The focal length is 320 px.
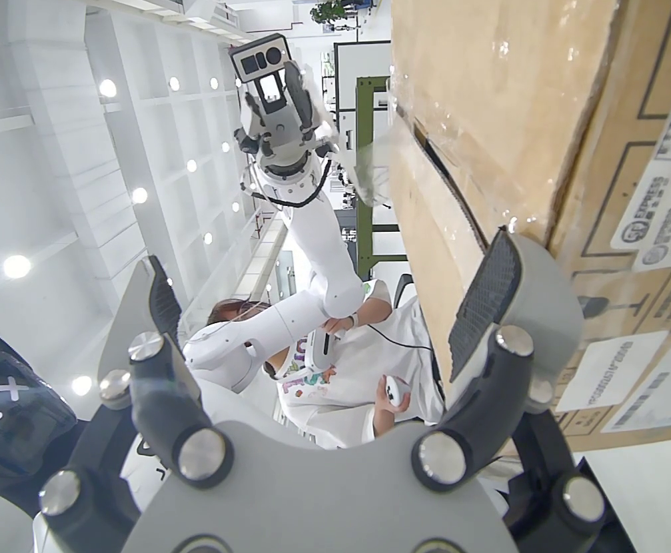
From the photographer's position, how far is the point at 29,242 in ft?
11.769

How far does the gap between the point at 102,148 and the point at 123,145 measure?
601mm

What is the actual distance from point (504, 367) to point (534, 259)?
1.15 inches

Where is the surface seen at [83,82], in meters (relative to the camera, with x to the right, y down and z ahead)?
(-3.443, -2.597, 3.824)

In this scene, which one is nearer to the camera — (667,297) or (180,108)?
(667,297)

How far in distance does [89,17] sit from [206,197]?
130.91 inches

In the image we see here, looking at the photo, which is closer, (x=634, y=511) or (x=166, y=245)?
(x=634, y=511)

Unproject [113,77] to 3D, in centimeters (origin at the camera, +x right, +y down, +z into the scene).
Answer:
(-339.9, -299.3, 431.5)

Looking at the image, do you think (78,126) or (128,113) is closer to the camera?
(78,126)

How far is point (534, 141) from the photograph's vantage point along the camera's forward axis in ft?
0.248

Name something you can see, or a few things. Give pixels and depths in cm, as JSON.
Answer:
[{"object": "closed brown cardboard box", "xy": [507, 31], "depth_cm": 7.8}]

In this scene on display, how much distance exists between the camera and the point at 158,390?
69 millimetres

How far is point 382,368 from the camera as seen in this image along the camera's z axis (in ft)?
3.047

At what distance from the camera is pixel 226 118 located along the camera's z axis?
6739 millimetres

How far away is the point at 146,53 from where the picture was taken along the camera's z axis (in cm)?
468.6

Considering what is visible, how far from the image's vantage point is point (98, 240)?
4.183 metres

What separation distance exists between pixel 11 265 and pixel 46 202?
86.5 cm

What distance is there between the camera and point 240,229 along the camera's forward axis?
7166 millimetres
